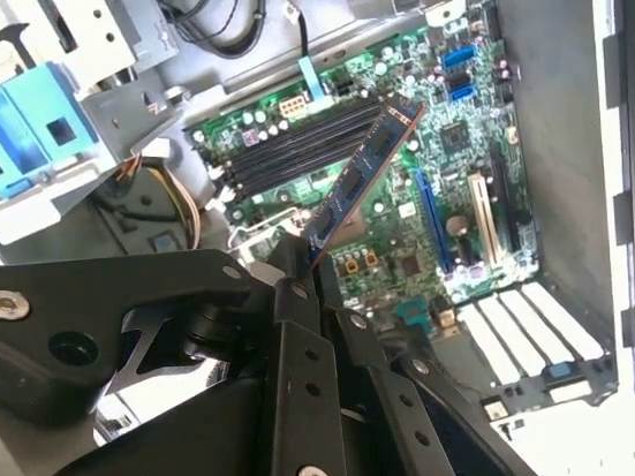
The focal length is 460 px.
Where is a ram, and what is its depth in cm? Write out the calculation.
Pixel: (362, 183)
Edges: (310, 256), (409, 100)
Size in the image = sqrt((409 - 310)**2 + (256 - 100)**2) = 185 px
Real size ~ 5.5 cm
Distance from the camera = focal length * real size / size in the image = 460 * 5.5 / 185 = 13.7 cm
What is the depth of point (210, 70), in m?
0.35
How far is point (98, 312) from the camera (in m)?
0.08
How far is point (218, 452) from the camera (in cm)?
6.9
